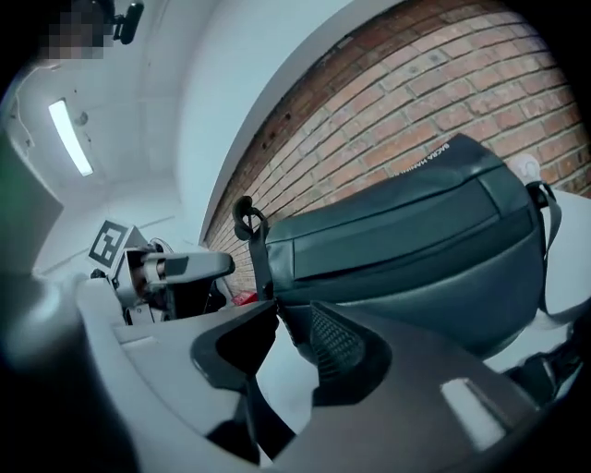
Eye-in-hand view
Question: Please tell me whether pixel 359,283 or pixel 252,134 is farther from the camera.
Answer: pixel 252,134

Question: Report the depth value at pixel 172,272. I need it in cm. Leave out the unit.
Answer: 11.6

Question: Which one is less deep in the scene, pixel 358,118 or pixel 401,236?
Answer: pixel 401,236

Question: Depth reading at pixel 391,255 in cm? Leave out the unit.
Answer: 9.7

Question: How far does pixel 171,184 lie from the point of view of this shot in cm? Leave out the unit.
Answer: 215.0

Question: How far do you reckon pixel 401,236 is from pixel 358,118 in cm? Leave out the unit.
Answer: 43.3

